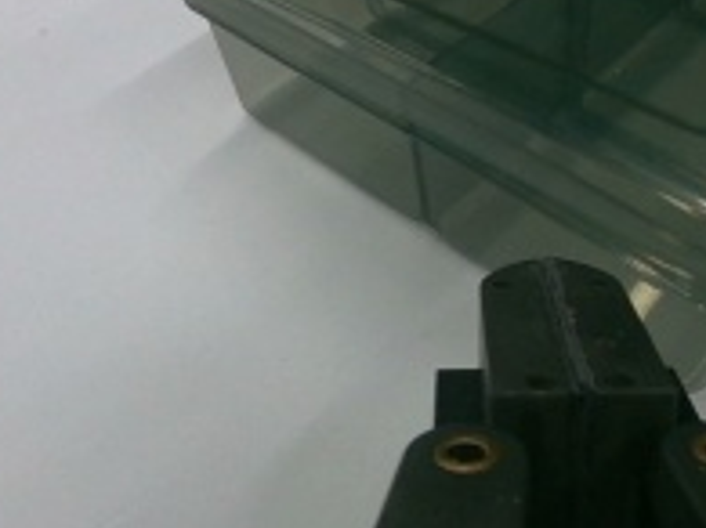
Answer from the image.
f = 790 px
From where this photo was taken, how far away is the spot at (x=374, y=124) in cm? Reply in plain English.

It's roughly 15.3cm from the lens.

Who's farther from the camera here, the spot at (x=240, y=150) or the spot at (x=439, y=323)? Reply in plain English.

It's the spot at (x=240, y=150).

I'd like to know how much farther the spot at (x=27, y=30) is than the spot at (x=599, y=168) from where the camera is. Use cm. Reply in plain English.

Looks like 12.5cm.

Compute the depth of the spot at (x=678, y=345) in camera coordinates. Use cm. Reply in plain English.

Roughly 11.0cm from the viewpoint.

Straight-line distance, the spot at (x=240, y=150) to the spot at (x=678, y=345) in cm? Reply in plain English.

It comes to 11.6cm.

For this image, determine the depth of the spot at (x=284, y=182). Use cm. Reply in plain English.

Approximately 18.2cm.

